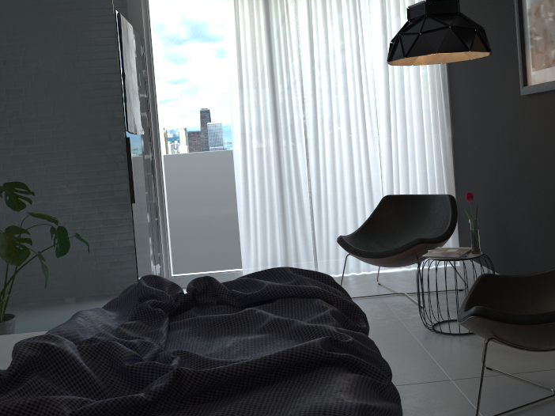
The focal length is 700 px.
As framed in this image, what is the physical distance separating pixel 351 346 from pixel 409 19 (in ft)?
8.07

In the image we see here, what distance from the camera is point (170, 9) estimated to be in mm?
5765

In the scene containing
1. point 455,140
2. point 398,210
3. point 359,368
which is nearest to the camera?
point 359,368

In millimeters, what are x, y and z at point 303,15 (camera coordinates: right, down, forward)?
(219, -1594, 5703)

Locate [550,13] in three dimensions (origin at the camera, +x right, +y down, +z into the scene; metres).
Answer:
(1.50, -1.06, 3.73)

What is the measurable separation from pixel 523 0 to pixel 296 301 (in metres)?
2.60

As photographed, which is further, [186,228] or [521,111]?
[186,228]

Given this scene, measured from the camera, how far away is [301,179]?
19.2ft

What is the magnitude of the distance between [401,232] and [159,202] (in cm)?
202

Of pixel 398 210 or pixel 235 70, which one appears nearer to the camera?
pixel 398 210

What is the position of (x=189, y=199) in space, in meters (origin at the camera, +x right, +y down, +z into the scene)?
(-0.74, -0.07, 5.92)

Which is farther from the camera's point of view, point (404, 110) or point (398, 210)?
point (404, 110)

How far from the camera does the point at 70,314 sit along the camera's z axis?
4.70m

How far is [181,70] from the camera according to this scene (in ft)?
19.1

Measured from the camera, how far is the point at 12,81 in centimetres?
455

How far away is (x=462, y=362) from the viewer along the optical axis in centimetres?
349

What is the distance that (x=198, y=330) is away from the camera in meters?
2.47

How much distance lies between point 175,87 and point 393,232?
217cm

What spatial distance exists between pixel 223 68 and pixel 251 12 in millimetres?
527

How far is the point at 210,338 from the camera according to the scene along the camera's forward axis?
2409 millimetres

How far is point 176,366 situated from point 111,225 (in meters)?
2.78

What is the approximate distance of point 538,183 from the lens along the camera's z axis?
13.6ft

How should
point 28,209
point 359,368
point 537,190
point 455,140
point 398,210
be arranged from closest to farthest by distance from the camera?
point 359,368 → point 537,190 → point 28,209 → point 398,210 → point 455,140
